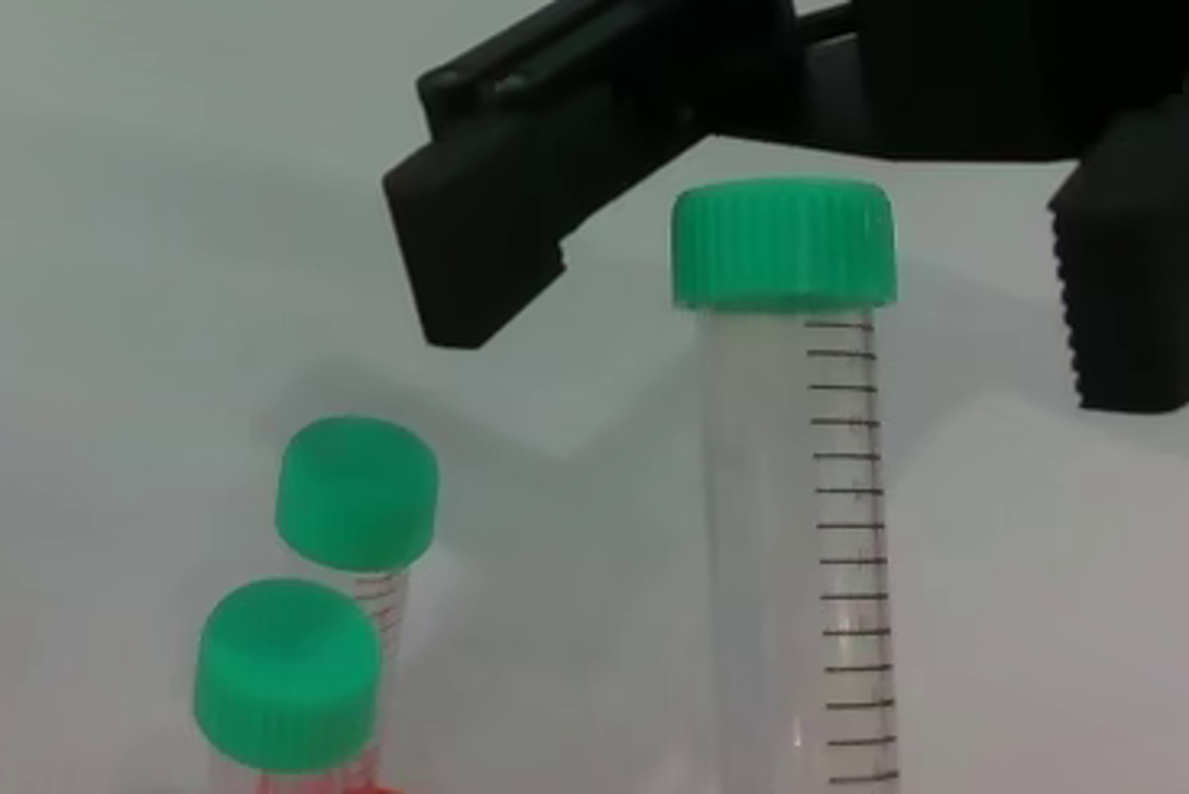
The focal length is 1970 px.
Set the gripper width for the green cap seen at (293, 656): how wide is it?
0.020 m.

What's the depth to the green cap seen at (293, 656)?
0.219 m.

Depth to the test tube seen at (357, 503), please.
0.248 m.

